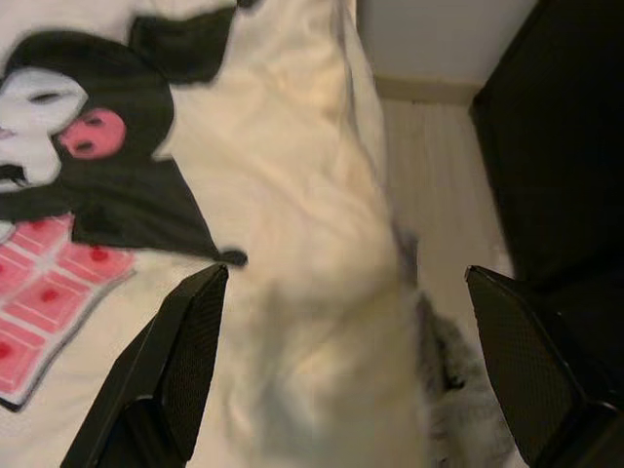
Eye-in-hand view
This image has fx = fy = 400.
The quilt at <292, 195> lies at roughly 233 mm from the camera.
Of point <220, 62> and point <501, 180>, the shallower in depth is point <220, 62>.
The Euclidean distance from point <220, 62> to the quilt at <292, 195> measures 112 mm.
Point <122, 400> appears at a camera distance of 64 mm.
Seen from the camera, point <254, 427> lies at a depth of 189 mm.
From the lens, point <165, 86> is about 251 mm away.
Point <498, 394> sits 93 mm from the camera.
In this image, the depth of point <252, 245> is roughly 225 mm.
